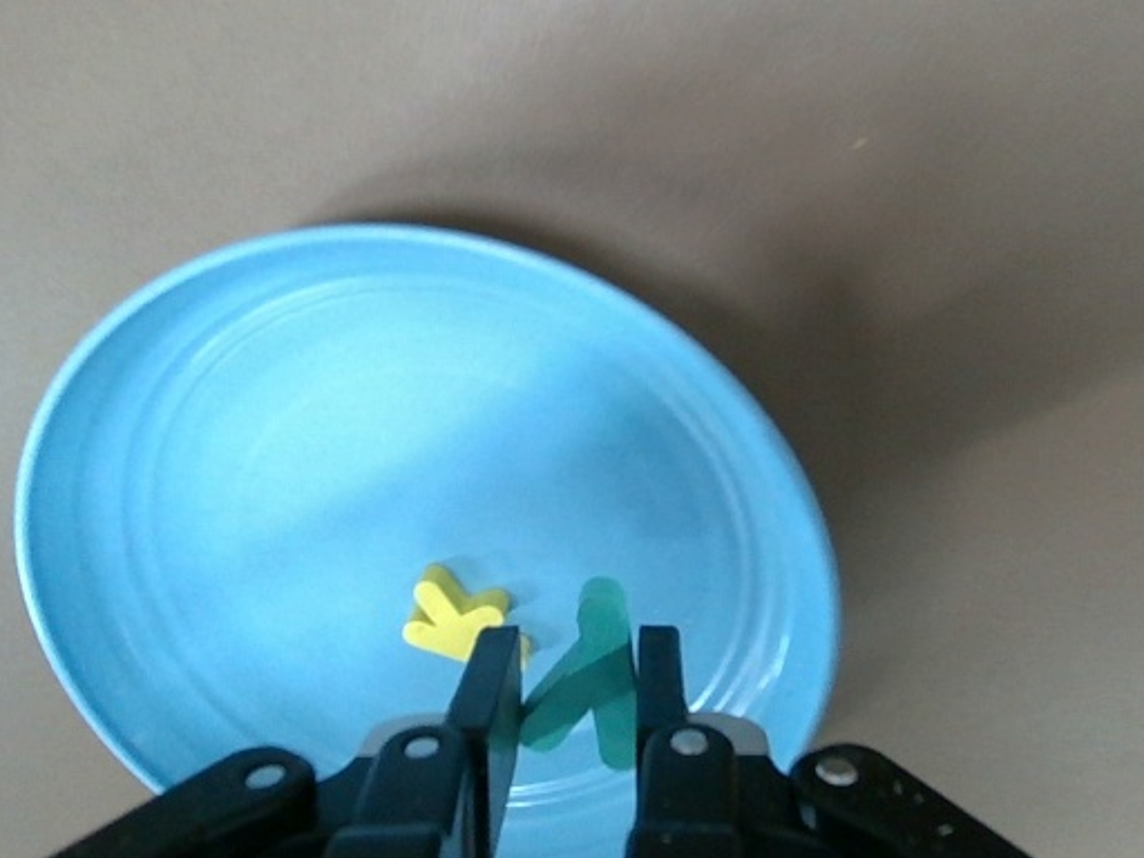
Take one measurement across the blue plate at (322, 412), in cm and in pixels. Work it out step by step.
True size: about 18.3 cm
Edge pixels: (18, 517), (806, 483)
Apparent size = sqrt((806 - 18)^2 + (517 - 483)^2) = 789 px
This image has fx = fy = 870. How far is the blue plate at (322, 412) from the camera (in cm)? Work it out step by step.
Depth = focal length * true size / apparent size = 870 * 18.3 / 789 = 20.2 cm
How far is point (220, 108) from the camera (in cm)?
19.1
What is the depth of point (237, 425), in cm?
21.1
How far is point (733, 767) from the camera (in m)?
0.114
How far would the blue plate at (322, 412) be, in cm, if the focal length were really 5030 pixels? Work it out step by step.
Depth = focal length * true size / apparent size = 5030 * 18.3 / 789 = 116.7 cm
